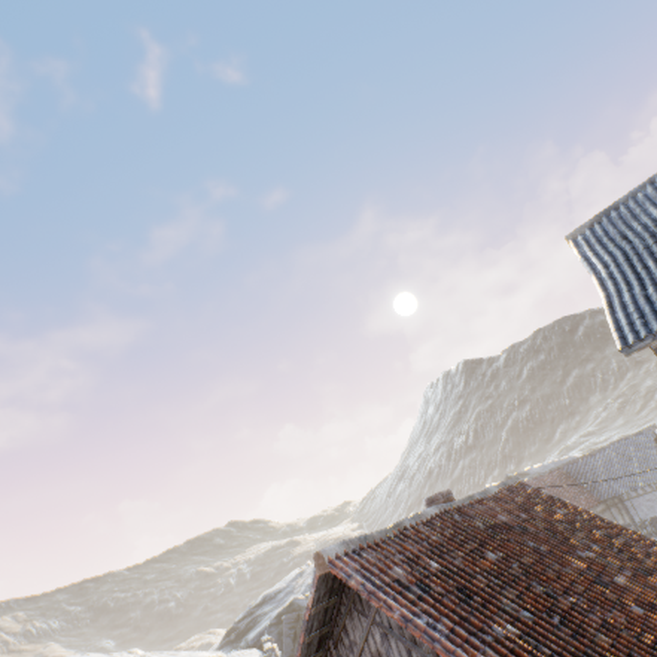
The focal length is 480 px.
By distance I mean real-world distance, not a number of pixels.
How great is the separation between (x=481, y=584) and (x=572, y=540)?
3695 millimetres

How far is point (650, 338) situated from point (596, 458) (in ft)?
102

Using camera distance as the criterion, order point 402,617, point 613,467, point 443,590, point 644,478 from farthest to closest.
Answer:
point 613,467, point 644,478, point 443,590, point 402,617

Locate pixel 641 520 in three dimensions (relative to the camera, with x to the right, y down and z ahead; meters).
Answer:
(20.46, 12.59, 29.02)

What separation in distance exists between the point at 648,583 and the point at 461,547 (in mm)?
3672

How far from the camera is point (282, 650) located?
33944 mm

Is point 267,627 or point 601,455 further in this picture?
point 267,627

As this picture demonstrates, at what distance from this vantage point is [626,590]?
308 inches

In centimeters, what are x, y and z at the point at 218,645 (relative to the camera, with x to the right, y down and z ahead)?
(-994, 2941, 4363)

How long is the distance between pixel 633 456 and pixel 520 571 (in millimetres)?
28440

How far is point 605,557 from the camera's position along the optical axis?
29.2 feet

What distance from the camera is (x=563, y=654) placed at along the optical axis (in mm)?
5831

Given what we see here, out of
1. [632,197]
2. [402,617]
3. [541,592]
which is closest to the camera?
[402,617]

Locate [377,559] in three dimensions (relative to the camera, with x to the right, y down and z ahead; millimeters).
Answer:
(804, 3654, 7302)

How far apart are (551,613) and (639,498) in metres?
29.1

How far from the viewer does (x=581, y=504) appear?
29.4 meters

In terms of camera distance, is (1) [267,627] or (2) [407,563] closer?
(2) [407,563]

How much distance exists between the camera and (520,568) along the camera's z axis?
7.88m

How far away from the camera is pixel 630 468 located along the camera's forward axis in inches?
1168

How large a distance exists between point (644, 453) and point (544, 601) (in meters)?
28.6

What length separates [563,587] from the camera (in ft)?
24.7

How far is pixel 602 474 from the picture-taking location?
103 ft

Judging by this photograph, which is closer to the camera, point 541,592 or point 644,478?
point 541,592
